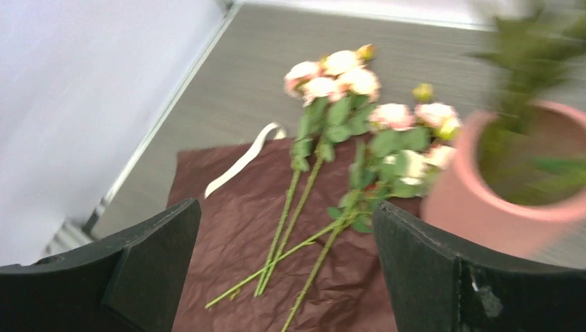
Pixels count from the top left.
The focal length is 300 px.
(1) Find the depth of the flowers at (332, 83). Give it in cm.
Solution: 55.0cm.
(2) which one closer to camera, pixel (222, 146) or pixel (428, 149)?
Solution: Pixel (428, 149).
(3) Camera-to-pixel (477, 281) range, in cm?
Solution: 6.7cm.
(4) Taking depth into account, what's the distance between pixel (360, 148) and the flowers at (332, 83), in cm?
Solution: 13.7cm.
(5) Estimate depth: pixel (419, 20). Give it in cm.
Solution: 60.7cm.
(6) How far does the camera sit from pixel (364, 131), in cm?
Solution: 54.4cm.
